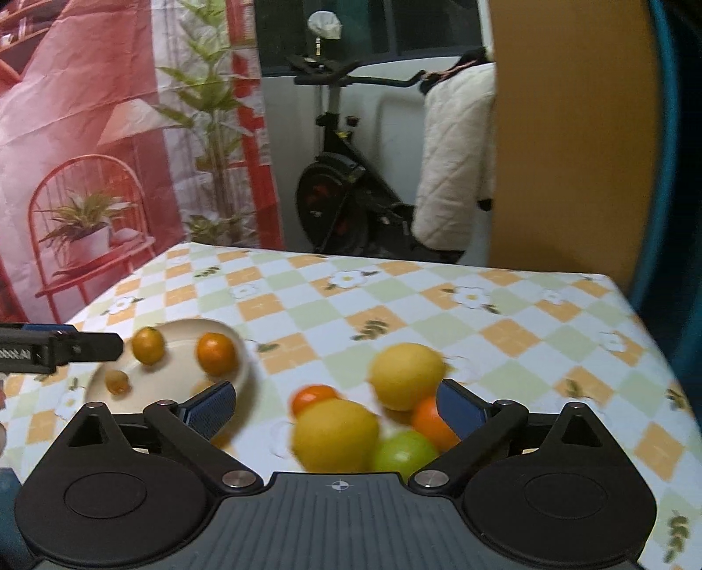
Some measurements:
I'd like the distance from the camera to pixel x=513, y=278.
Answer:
about 44.2 cm
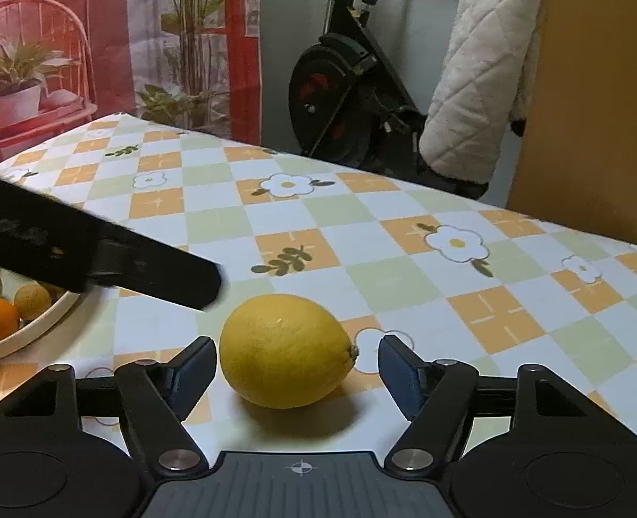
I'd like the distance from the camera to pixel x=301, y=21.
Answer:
about 139.7 cm
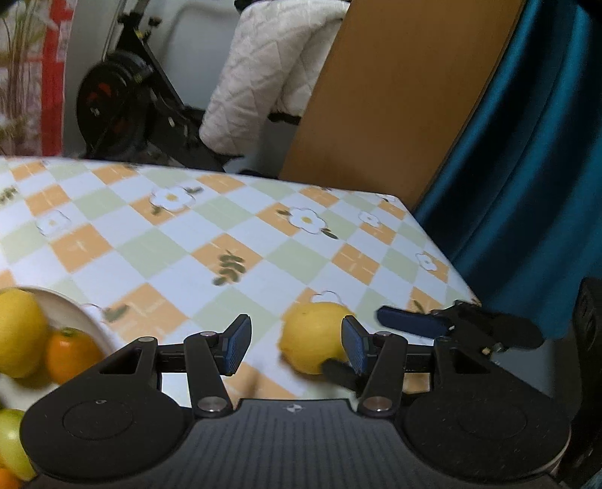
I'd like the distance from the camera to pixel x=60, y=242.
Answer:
about 21.7 cm
